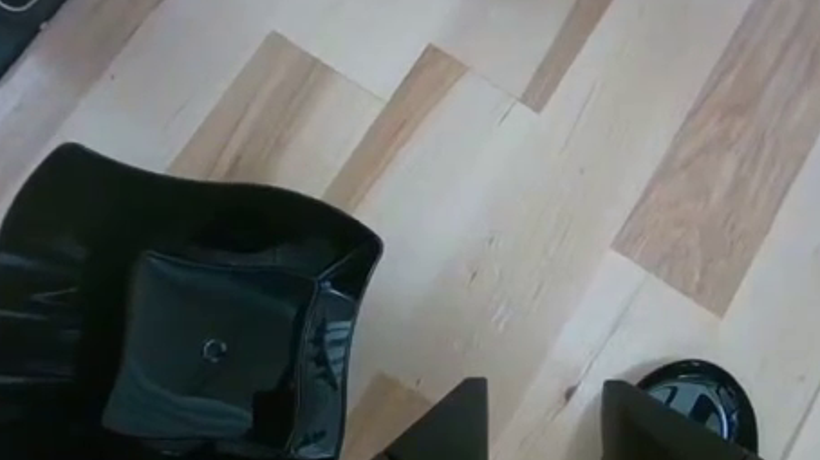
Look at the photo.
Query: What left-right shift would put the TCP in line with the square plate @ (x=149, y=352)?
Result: Left by 11.1 centimeters.
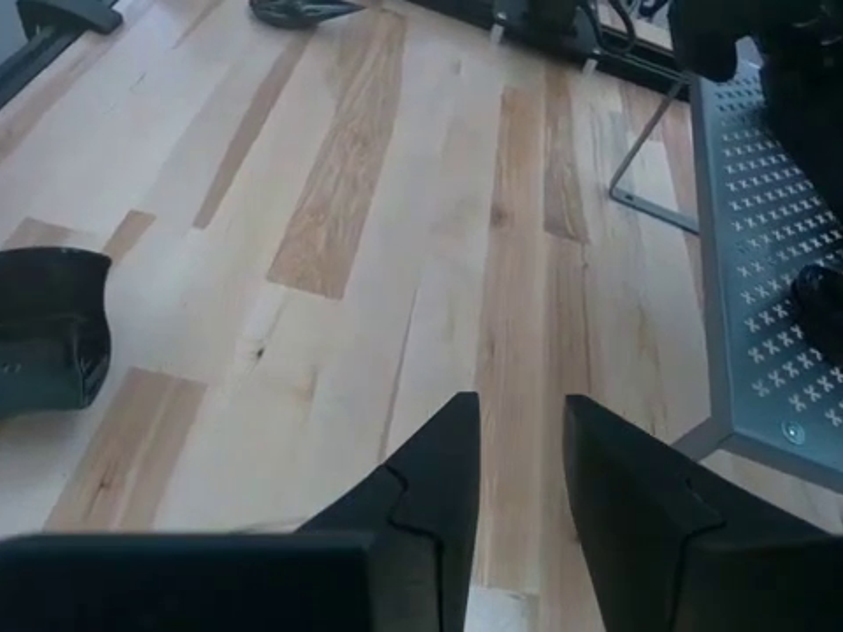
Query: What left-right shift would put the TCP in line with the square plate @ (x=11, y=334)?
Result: Left by 23.1 centimeters.
